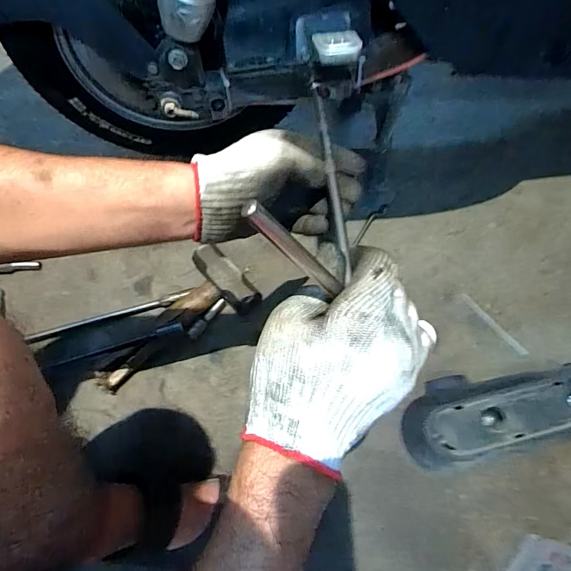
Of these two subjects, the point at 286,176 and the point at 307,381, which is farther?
the point at 286,176

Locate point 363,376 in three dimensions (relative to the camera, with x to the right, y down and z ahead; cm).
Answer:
(4.0, 4.6, 20.4)

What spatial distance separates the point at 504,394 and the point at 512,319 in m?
0.140

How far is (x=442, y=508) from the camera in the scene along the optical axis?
51.6 cm

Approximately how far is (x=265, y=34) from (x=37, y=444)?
1.474ft

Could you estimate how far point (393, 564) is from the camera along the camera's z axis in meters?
0.494

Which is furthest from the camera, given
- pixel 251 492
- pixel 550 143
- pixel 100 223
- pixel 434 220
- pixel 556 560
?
pixel 550 143

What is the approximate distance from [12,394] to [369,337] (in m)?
0.158

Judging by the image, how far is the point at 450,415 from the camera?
527 millimetres

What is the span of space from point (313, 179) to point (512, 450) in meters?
0.446

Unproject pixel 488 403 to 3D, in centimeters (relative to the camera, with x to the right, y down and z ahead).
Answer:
(26.6, 15.5, 53.3)

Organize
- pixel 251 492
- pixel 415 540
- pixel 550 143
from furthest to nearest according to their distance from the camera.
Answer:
pixel 550 143 > pixel 415 540 > pixel 251 492

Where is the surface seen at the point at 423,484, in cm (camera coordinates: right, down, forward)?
(17.9, 25.9, 52.7)

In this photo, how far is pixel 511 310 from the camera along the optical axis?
627 mm

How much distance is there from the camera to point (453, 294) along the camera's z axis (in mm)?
634

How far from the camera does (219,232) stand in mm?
288

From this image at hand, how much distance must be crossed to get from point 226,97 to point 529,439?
0.565 meters

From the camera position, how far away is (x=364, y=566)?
0.491m

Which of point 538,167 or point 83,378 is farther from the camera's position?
point 538,167

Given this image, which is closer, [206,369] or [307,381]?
[307,381]

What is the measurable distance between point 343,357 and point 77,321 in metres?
0.522

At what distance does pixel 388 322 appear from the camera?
203 millimetres

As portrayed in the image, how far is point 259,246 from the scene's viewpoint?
653 mm
